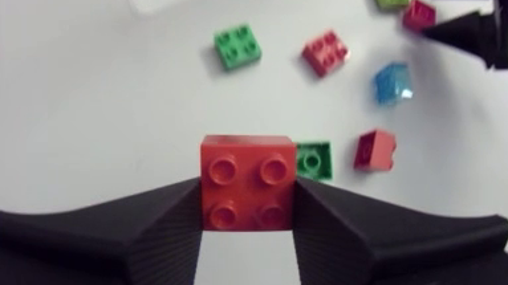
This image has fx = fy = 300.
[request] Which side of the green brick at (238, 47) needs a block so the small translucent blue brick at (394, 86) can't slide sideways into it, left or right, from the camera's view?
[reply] right
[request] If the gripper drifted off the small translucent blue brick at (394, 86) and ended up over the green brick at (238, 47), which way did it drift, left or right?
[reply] left
